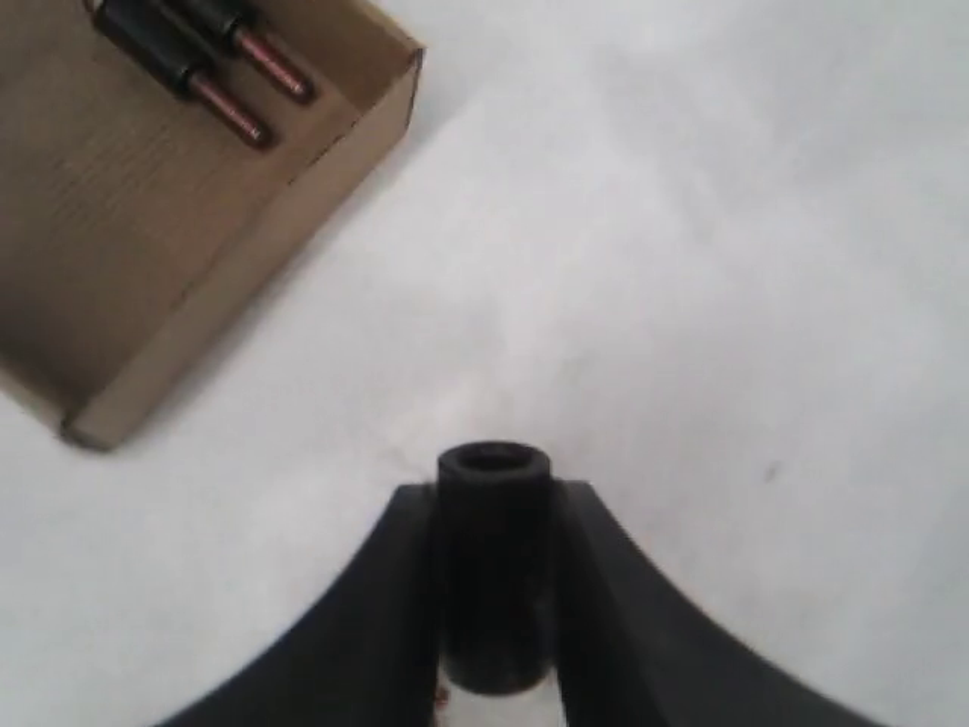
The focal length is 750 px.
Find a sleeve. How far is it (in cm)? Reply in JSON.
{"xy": [491, 599], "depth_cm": 10.5}
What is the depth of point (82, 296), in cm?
21.4
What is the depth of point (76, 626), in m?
0.206
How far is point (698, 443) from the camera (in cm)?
24.4
